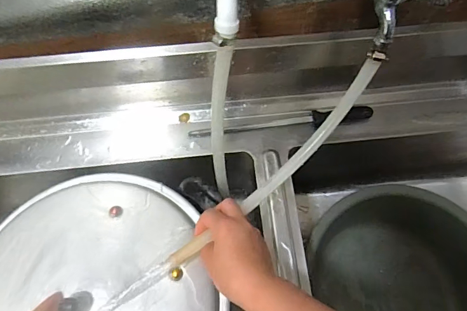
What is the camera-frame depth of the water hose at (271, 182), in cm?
47.0
